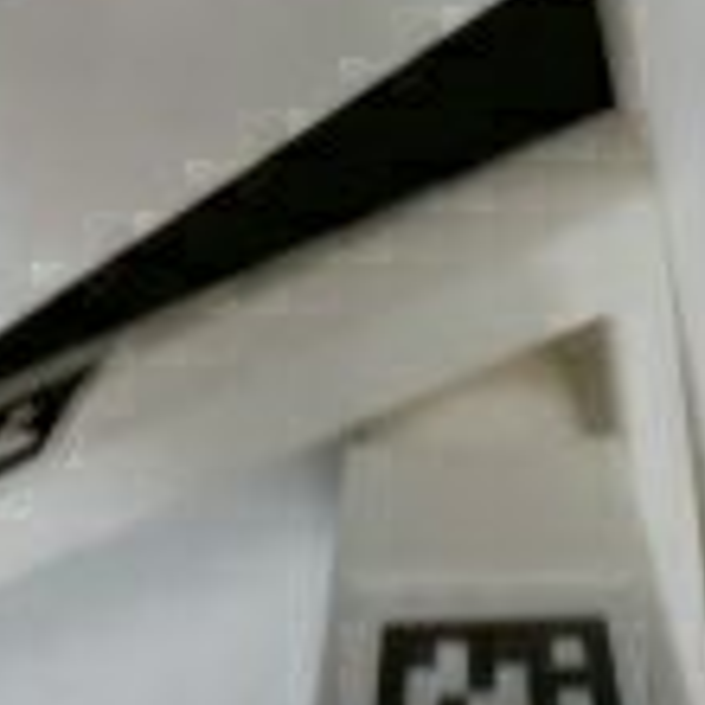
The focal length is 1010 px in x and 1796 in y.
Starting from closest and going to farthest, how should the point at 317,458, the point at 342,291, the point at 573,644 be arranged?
the point at 573,644, the point at 342,291, the point at 317,458

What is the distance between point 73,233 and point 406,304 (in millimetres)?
36

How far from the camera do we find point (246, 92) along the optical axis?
4.20 inches

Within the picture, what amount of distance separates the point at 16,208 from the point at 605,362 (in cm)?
6.6

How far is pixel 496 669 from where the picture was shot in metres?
0.089

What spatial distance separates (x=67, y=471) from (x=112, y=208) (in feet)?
0.063

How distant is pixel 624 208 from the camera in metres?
0.106

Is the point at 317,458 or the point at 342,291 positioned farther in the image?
the point at 317,458

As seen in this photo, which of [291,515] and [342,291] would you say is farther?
[291,515]

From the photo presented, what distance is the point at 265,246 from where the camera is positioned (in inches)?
5.43

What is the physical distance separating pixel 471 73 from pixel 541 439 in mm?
30

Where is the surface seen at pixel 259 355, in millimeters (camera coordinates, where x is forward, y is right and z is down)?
(116, -10, 0)

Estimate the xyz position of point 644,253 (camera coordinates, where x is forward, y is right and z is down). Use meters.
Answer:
(0.107, 0.031, -0.006)

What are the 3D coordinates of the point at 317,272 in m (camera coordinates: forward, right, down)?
(0.128, -0.004, -0.006)

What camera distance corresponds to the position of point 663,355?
109 mm

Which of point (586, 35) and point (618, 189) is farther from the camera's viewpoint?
point (586, 35)

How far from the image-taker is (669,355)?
4.27 inches

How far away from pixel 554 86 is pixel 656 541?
38mm

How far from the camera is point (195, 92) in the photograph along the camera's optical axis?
0.107 meters

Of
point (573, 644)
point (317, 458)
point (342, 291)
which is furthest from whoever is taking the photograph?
point (317, 458)

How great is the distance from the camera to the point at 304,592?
0.144m

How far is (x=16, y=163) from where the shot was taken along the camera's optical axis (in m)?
0.110
